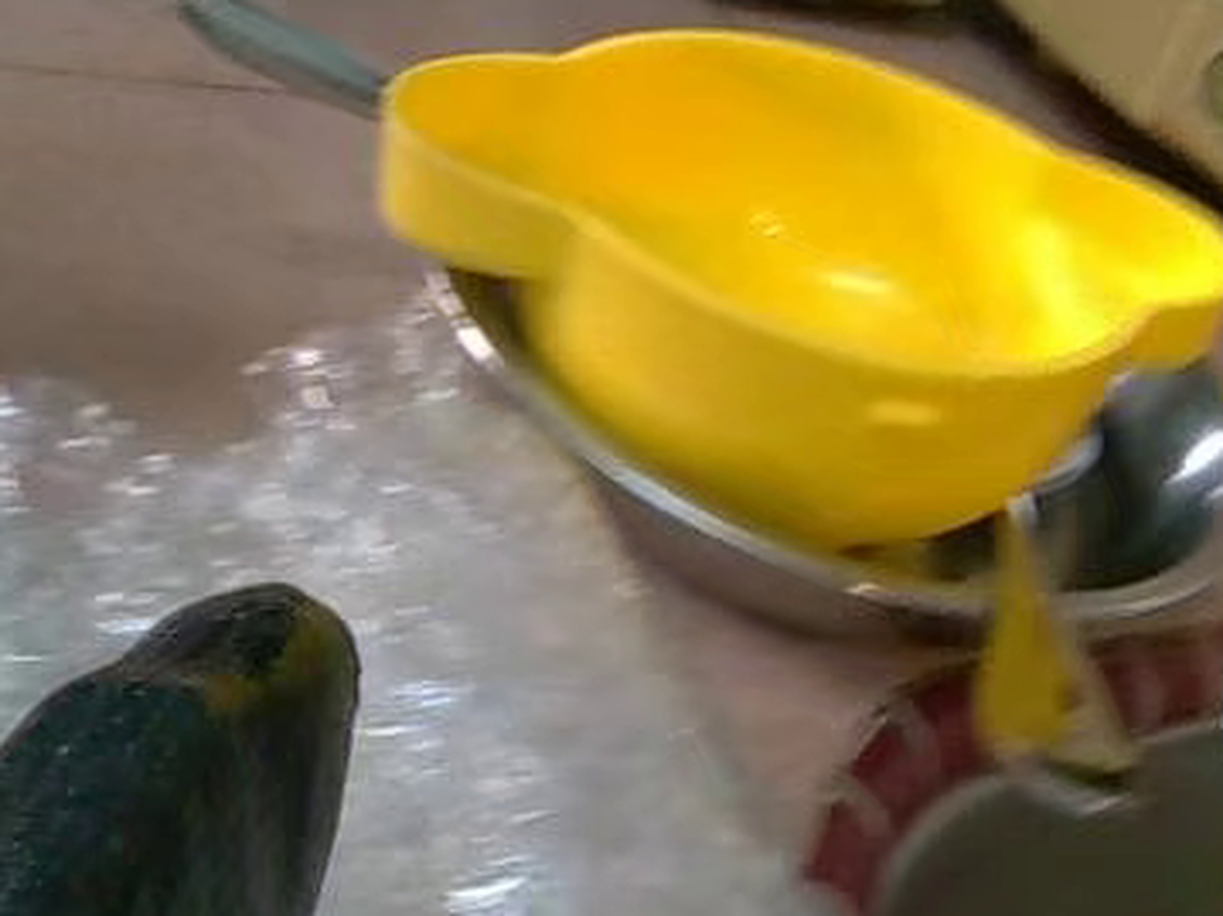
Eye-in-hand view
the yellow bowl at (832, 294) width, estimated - 4.6 inches.
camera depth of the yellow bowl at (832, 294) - 10.5 inches.
